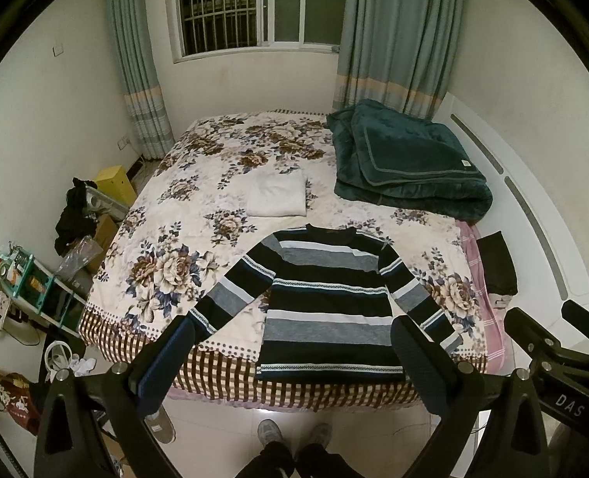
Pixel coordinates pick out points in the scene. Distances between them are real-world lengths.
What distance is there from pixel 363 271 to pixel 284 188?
50.0 cm

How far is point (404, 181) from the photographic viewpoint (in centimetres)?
93.1

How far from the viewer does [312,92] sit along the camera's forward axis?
165.9 cm

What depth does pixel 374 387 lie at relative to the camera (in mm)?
592

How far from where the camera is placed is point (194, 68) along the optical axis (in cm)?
149.4

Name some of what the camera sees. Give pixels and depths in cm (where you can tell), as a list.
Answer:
- folded dark green blanket [410, 162]: 91.6 cm
- striped sweater [329, 294]: 78.2 cm
- shelf [37, 283]
- bed [197, 224]: 96.6 cm
- folded white garment [277, 195]: 102.5 cm

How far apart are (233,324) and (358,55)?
1827mm

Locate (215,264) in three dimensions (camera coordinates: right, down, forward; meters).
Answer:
(-0.295, 0.094, 0.852)

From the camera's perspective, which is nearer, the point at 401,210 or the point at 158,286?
the point at 158,286

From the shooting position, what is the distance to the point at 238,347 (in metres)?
0.655

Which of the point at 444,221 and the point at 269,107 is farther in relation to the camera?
the point at 269,107

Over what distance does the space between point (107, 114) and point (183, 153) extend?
110.4 centimetres

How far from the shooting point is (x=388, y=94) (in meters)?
1.526

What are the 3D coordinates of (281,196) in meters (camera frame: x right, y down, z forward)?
(-0.055, -0.182, 1.019)

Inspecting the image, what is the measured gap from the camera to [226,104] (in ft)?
5.817

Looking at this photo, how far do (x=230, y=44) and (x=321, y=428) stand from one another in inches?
106.55

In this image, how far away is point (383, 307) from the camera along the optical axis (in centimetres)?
75.6
